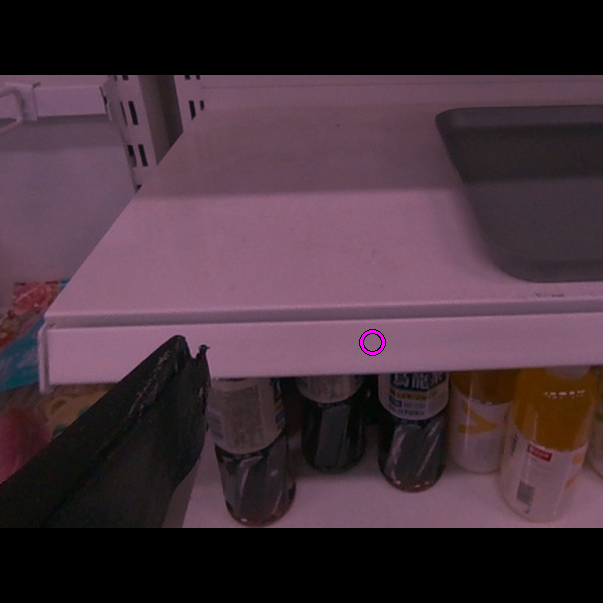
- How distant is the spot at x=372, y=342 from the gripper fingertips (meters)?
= 0.193
